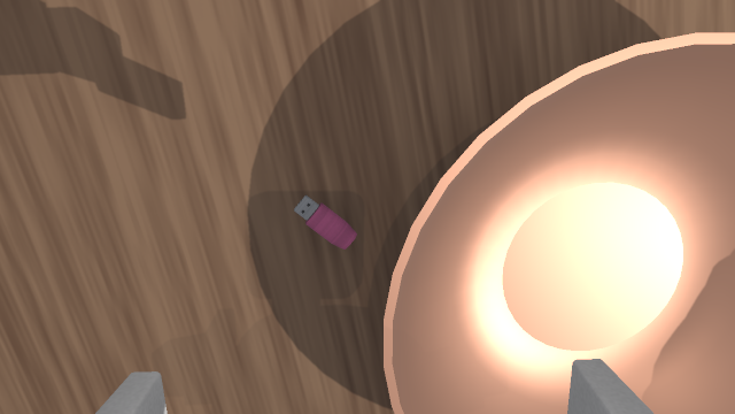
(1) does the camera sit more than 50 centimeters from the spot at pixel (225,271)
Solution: no
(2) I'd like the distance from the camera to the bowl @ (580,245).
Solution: about 20.7 centimeters
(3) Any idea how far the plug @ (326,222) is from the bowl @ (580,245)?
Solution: about 10.8 centimeters
